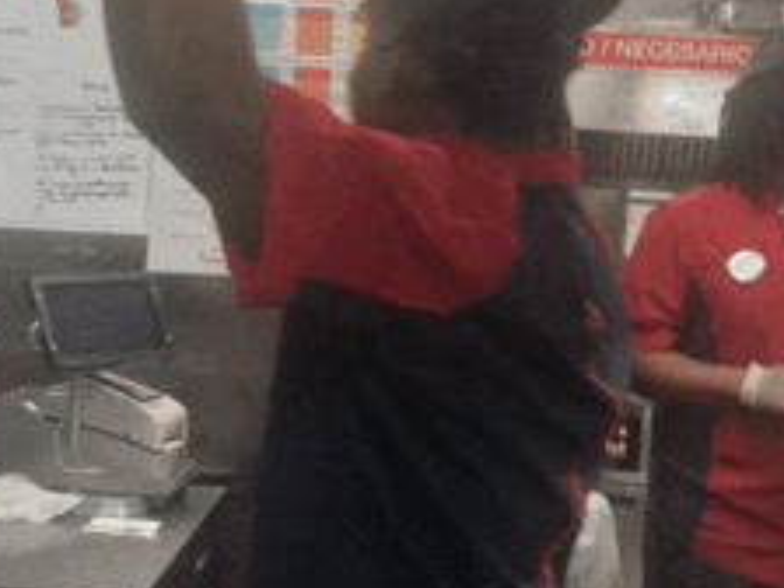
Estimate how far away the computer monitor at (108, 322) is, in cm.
203.9
